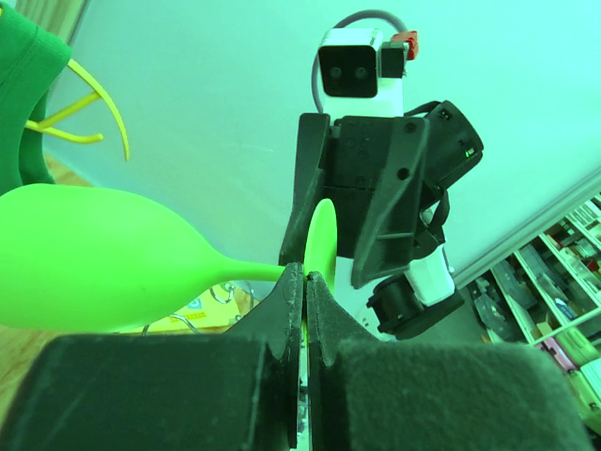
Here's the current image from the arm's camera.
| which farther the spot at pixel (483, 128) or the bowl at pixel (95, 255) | The spot at pixel (483, 128). |
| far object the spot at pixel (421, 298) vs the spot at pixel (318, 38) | The spot at pixel (318, 38). |
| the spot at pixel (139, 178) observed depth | 895 millimeters. |
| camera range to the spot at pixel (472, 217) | 839 millimeters. |
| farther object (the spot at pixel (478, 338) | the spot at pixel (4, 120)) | The spot at pixel (478, 338). |
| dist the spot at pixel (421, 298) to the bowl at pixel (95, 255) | 484 millimeters. |
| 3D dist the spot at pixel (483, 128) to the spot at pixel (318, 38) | 371 millimeters. |
